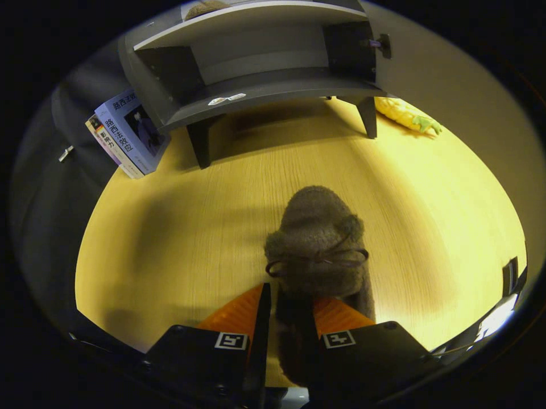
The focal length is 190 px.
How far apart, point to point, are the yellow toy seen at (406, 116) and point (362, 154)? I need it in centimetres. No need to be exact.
16
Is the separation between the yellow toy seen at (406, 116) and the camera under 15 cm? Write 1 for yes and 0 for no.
0
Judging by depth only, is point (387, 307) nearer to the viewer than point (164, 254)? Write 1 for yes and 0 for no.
1
